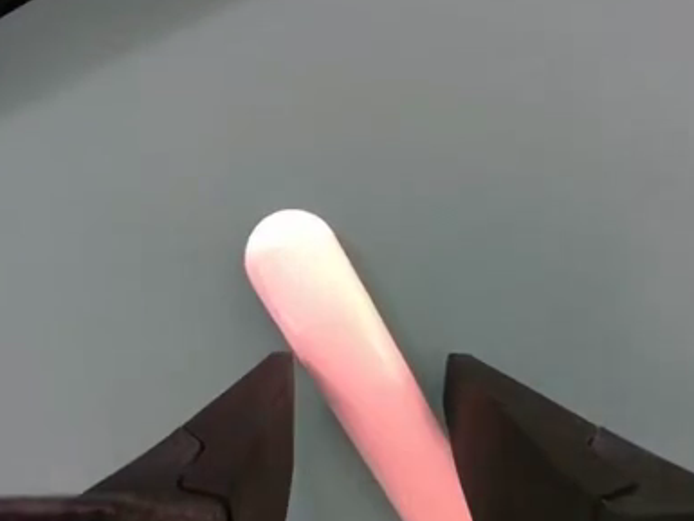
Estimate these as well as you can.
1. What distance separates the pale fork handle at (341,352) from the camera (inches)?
About 4.1 inches
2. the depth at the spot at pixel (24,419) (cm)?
About 12.1 centimetres
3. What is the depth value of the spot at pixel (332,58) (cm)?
About 10.5 centimetres
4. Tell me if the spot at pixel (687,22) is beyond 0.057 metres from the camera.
Yes
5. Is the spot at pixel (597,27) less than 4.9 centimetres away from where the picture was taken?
No
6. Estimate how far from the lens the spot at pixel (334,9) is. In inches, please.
About 4.1 inches
